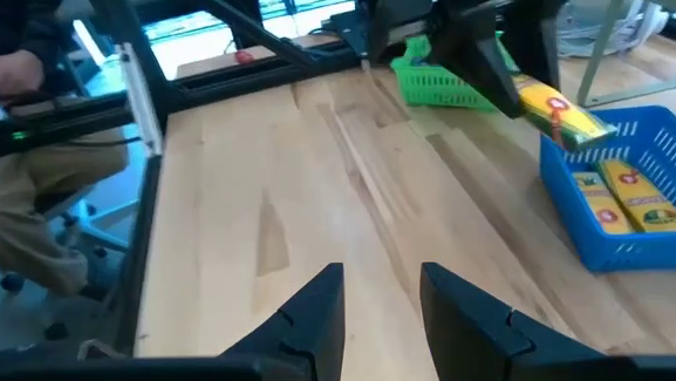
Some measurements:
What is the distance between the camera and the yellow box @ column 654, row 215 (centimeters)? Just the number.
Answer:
30.3
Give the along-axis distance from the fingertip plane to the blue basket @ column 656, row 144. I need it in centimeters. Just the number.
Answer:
24.4
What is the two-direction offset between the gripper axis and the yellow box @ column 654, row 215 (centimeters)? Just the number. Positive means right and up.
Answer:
+23.2, -5.5
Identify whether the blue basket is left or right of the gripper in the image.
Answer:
right
